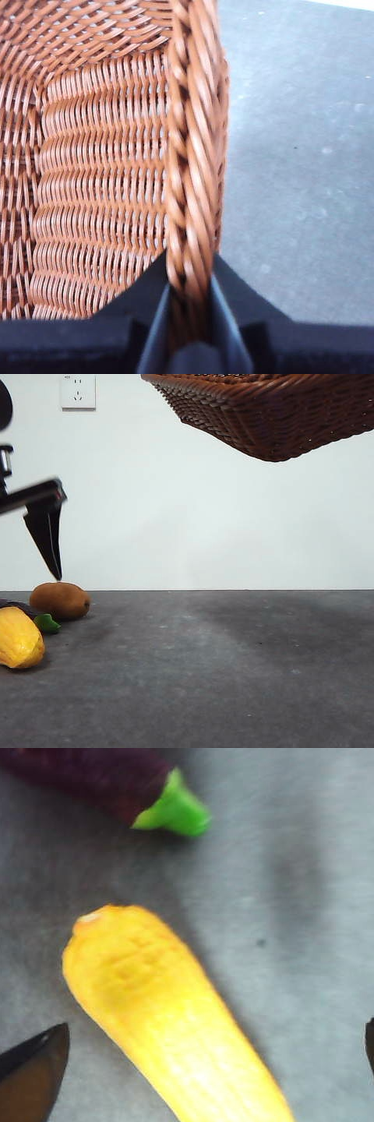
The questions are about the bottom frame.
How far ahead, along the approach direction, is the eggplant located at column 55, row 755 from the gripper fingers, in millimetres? The eggplant located at column 55, row 755: 52 millimetres.
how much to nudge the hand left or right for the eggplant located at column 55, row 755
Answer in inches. I'd say 2.2 inches to the left.
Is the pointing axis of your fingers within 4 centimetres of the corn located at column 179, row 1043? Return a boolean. true
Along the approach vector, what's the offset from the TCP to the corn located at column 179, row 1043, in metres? Roughly 0.017 metres ahead of the tips.
